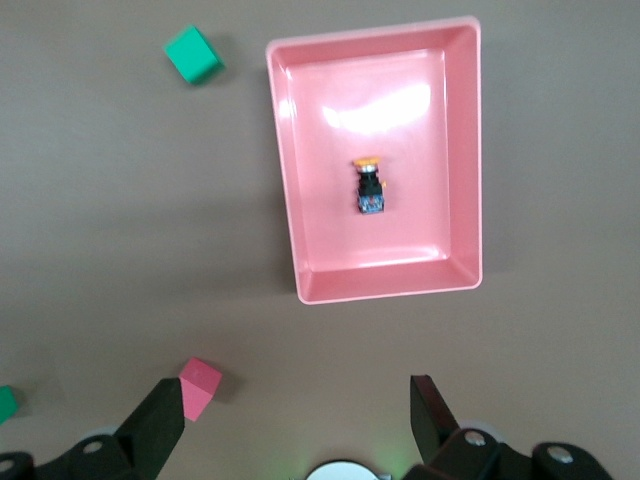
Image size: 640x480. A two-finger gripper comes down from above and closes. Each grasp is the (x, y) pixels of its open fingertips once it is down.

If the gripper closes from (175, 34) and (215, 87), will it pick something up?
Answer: Yes

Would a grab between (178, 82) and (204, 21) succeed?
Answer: Yes

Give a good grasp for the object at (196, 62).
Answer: [[178, 74], [219, 42]]

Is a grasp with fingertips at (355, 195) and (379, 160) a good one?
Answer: No

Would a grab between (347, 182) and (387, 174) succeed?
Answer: Yes

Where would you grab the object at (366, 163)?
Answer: [[350, 187], [387, 183]]

